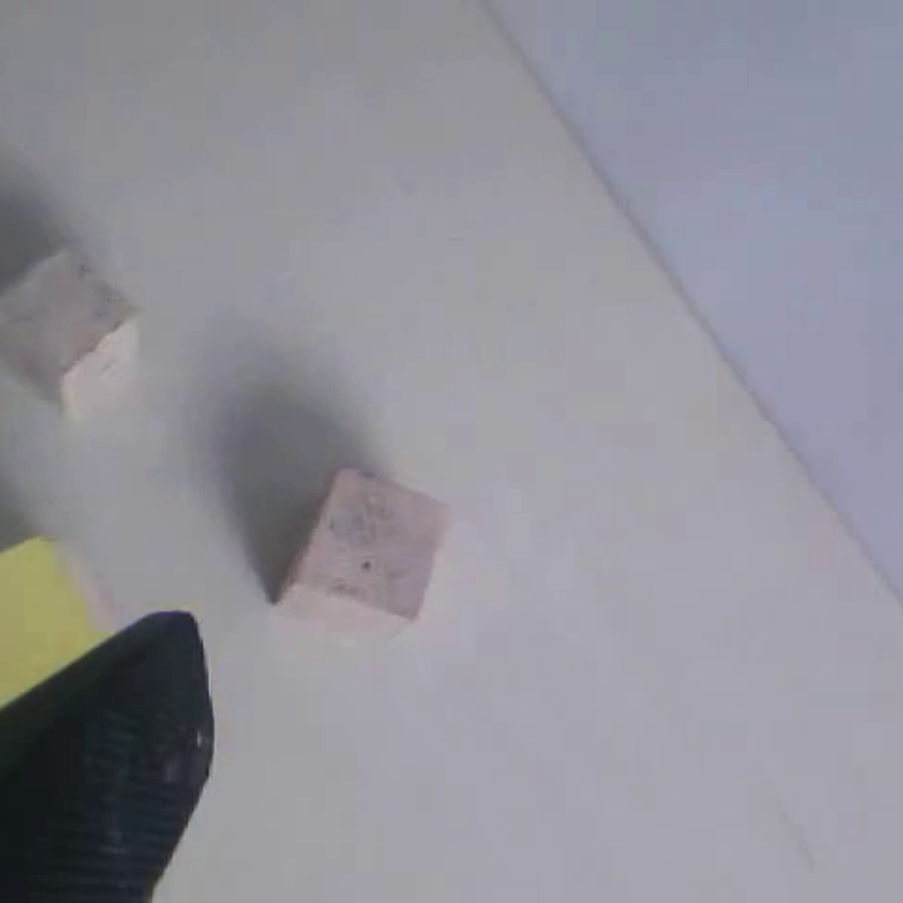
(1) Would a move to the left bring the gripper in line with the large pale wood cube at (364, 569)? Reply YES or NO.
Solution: YES.
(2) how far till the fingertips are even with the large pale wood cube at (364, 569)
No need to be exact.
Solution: Around 22 centimeters.
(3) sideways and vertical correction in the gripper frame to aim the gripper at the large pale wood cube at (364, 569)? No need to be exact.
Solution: Left by 8 centimeters / down by 11 centimeters.
